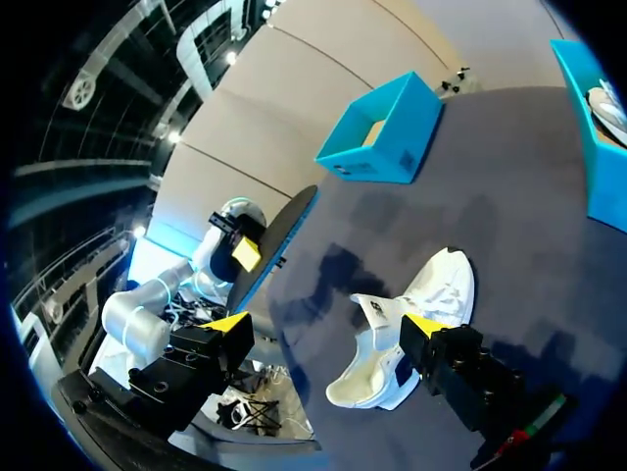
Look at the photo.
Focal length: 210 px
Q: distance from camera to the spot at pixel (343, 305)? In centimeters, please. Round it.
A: 49
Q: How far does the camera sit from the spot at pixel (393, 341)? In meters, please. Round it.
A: 0.20
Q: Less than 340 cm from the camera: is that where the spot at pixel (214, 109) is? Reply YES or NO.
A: YES
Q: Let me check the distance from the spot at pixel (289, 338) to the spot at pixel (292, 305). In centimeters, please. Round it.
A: 12
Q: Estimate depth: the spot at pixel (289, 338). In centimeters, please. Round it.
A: 64
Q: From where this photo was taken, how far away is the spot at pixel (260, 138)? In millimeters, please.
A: 1678
